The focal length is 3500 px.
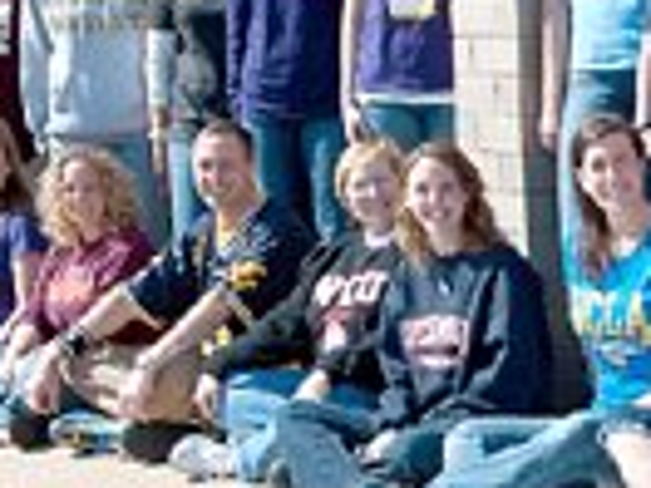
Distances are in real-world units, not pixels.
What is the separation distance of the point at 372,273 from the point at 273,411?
0.58 meters

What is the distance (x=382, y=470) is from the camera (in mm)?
8833

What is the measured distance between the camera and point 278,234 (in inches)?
388

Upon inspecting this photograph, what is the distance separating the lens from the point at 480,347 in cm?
890

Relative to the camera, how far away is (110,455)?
10.3m

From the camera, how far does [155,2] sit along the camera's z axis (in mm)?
10912

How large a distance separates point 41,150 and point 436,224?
2.88 metres

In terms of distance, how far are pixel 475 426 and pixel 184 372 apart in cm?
158

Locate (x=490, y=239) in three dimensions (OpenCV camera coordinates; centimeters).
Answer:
(42, -1, 902)

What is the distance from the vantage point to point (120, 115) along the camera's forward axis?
11245 millimetres

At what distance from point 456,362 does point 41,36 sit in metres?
2.78

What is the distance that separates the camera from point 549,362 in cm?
897

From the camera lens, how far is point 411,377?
900cm

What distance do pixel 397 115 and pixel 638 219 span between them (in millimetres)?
1801

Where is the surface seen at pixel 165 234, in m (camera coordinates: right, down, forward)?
(-0.51, -0.03, 11.47)

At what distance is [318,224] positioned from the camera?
10633mm

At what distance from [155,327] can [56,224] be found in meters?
0.49

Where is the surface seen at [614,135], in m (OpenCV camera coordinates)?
(0.70, -0.26, 8.49)
